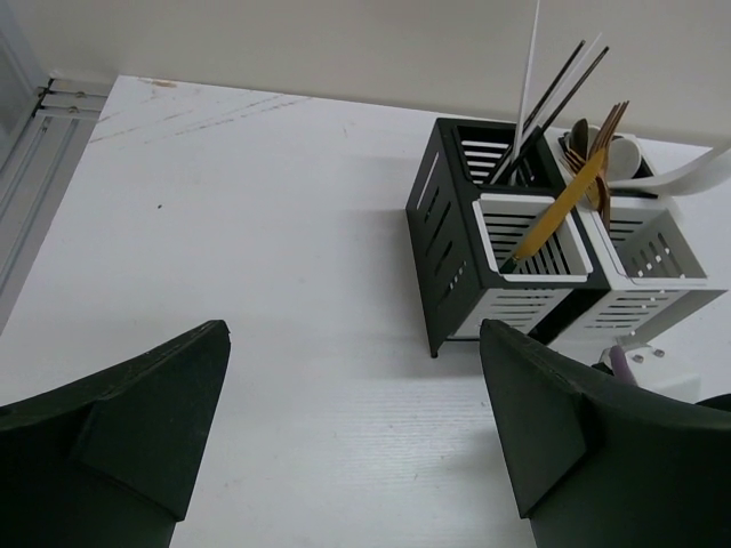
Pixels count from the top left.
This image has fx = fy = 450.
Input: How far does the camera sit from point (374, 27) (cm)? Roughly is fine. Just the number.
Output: 53
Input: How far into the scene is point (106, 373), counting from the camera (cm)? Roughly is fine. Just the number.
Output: 10
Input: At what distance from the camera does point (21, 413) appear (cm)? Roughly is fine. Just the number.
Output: 7
